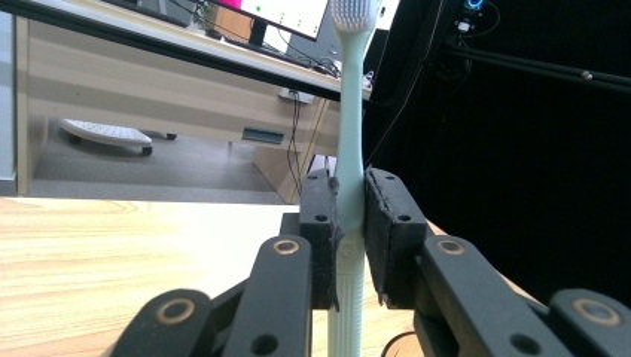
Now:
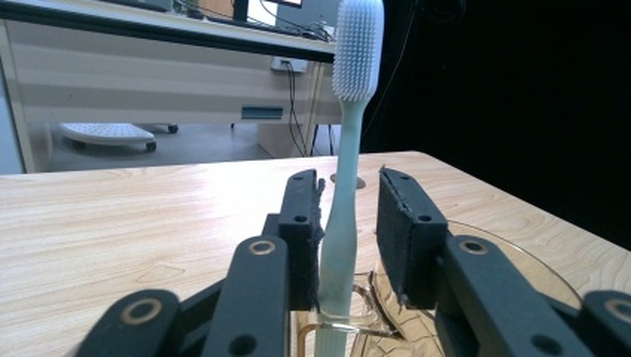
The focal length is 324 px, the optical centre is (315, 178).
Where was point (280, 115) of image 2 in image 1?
[280, 140]
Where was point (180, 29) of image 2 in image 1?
[196, 49]
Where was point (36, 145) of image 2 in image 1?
[32, 134]
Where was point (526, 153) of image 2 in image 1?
[511, 216]
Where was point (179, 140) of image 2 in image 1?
[176, 148]
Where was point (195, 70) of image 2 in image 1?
[205, 87]
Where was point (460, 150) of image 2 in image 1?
[449, 202]
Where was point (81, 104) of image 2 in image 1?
[86, 104]
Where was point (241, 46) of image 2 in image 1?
[254, 74]
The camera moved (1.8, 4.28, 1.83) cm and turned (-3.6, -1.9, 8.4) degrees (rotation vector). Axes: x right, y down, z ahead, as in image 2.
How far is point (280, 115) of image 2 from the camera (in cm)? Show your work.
Match in image 1: (280, 140)
Lens distortion: small
Corrected for the turn = (280, 140) rotated by (3.6, 1.9, -8.4) degrees = (284, 124)
Disparity in y = 124 − 115 = 9 px, too small to triangulate
Depth ≈ 154.4 cm
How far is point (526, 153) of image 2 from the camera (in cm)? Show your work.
Match in image 1: (511, 216)
Lens distortion: small
Corrected for the turn = (511, 216) rotated by (3.6, 1.9, -8.4) degrees = (527, 166)
Disparity in y = 166 − 153 = 13 px
Pixels from centre = 166 − 178 = -12 px
Depth = (focal length × move down − pixels from centre × move ahead) ÷ disparity = (324 × 4.28 − (-12) × 1.83) ÷ 13 = (1386.72 − (-21.96)) ÷ 13 = 1408.68 ÷ 13 = 108.4 cm
